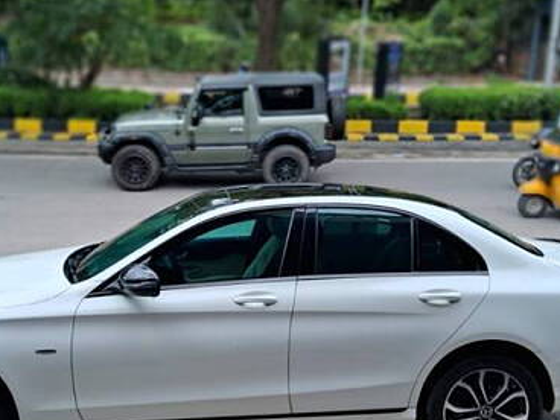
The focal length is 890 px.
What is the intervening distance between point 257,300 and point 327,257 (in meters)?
0.46

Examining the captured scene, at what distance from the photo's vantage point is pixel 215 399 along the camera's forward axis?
4575mm

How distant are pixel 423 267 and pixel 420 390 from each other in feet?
2.14

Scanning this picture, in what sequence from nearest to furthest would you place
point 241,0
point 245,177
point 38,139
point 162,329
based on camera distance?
1. point 162,329
2. point 245,177
3. point 38,139
4. point 241,0

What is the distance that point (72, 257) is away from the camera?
17.4ft

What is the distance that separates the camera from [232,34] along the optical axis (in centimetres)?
3223

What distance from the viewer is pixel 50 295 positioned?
452 centimetres

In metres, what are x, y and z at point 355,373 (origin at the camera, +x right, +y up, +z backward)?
(0.39, -0.85, -4.65)

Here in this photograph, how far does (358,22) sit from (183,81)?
6761 millimetres

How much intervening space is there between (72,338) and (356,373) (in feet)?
4.85

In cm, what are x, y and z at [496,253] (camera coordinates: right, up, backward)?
(117, -23, -485)

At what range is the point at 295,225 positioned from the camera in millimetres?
4747

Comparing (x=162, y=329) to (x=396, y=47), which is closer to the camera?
(x=162, y=329)

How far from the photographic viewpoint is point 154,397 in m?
4.54

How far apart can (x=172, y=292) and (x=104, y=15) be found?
14.5 m

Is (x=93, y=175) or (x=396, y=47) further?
(x=396, y=47)

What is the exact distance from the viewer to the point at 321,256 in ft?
15.5

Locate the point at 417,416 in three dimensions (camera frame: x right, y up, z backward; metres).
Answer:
(0.74, -1.11, -4.81)

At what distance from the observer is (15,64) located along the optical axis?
19449 mm

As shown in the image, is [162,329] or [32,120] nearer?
[162,329]

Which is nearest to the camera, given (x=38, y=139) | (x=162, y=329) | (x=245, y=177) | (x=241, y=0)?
(x=162, y=329)

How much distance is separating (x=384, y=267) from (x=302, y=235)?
47 centimetres

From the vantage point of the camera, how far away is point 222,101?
13192 millimetres
